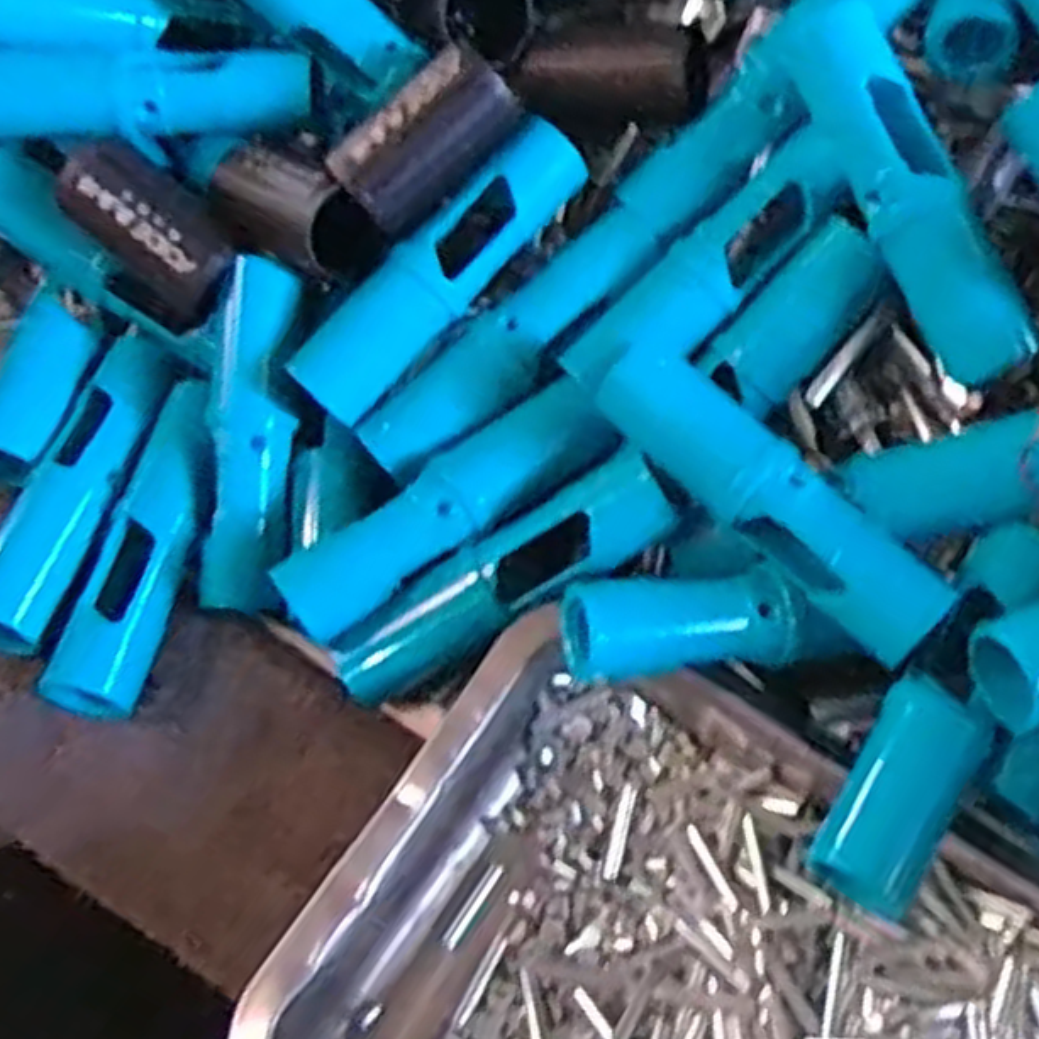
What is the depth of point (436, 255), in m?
0.388
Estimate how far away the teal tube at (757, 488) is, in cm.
35.1
